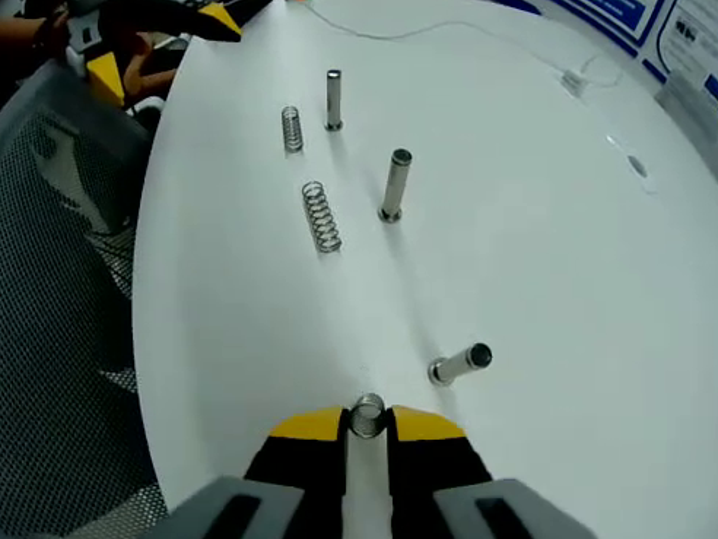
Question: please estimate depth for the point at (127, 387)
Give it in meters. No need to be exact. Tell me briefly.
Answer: The depth of the point at (127, 387) is 0.35 meters.

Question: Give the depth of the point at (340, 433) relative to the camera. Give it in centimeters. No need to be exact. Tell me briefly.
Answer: The point at (340, 433) lies at roughly 9 centimeters from the camera.

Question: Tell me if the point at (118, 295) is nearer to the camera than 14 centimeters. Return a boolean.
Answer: False

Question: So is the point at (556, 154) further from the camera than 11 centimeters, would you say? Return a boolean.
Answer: True

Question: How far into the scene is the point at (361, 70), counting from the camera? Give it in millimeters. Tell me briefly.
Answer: The point at (361, 70) has a depth from the camera of 307 millimeters.

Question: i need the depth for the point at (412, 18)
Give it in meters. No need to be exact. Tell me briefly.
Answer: Seen from the camera, the point at (412, 18) lies at a depth of 0.42 meters.

